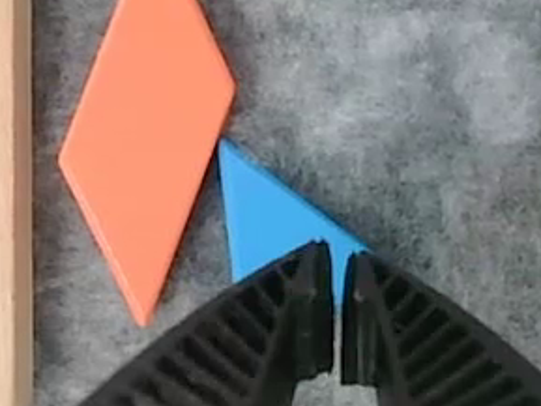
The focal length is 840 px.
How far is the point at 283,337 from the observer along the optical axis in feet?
0.379

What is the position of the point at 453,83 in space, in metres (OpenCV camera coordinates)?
(0.036, -0.023, 0.162)

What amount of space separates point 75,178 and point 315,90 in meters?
0.047

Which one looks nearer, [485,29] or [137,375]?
[137,375]

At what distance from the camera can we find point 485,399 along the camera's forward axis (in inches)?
3.88

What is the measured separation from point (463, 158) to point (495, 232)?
0.053 feet

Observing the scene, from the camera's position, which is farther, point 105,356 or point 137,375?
point 105,356

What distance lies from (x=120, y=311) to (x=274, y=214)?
0.119 ft

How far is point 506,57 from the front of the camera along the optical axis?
0.160 m

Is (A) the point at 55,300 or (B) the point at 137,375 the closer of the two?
(B) the point at 137,375

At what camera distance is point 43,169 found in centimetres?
17.1

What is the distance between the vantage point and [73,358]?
173 millimetres

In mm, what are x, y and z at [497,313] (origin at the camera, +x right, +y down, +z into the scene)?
(45, 22, 165)

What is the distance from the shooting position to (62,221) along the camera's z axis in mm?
171

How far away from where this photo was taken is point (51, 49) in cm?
16.9

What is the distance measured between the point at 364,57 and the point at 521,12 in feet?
0.107

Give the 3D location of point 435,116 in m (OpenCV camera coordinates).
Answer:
(0.032, -0.017, 0.163)

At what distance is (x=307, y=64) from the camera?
16.5 cm

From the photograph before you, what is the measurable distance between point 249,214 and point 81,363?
4.4cm

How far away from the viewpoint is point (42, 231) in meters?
0.172

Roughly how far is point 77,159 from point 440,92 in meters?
0.069
